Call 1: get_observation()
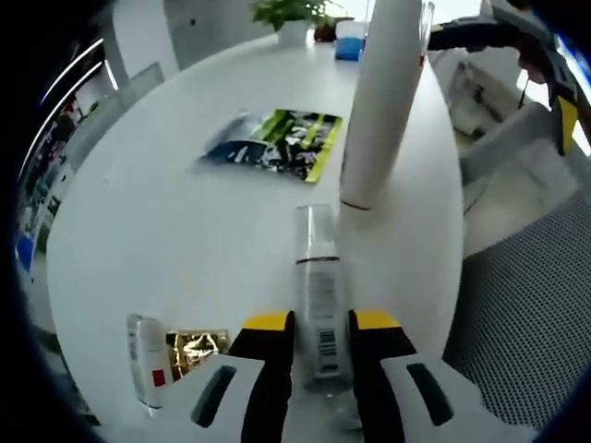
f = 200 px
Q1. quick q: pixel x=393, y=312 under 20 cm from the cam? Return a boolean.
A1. True

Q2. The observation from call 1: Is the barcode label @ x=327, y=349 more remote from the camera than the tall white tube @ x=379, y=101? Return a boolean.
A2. True

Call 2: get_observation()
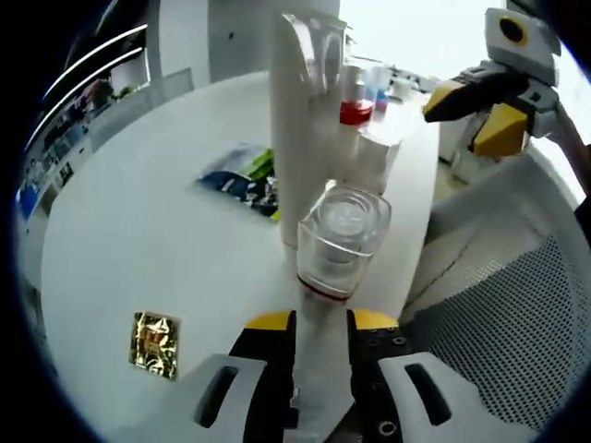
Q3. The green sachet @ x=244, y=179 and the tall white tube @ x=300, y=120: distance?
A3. The direct distance between the green sachet @ x=244, y=179 and the tall white tube @ x=300, y=120 works out to 19.6 cm.

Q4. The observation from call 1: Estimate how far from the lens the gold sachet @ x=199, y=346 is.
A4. The camera sees the gold sachet @ x=199, y=346 at a depth of 11.2 cm.

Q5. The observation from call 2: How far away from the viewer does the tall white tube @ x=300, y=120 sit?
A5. Relative to the camera, the tall white tube @ x=300, y=120 sits at a depth of 7.1 cm.

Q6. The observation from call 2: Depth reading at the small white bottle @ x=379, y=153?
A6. The image puts the small white bottle @ x=379, y=153 at a depth of 10.5 cm.

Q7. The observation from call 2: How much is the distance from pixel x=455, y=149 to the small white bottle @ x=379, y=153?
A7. Going straight from pixel x=455, y=149 to the small white bottle @ x=379, y=153 covers 222.1 cm.

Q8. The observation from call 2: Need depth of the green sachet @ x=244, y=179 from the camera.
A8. Relative to the camera, the green sachet @ x=244, y=179 sits at a depth of 24.5 cm.

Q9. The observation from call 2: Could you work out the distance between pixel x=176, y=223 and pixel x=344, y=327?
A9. A straight line from pixel x=176, y=223 to pixel x=344, y=327 would be 21.9 cm long.

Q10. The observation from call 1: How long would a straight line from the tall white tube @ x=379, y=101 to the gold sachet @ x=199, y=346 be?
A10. A string stretched from the tall white tube @ x=379, y=101 to the gold sachet @ x=199, y=346 would measure 18.8 cm.

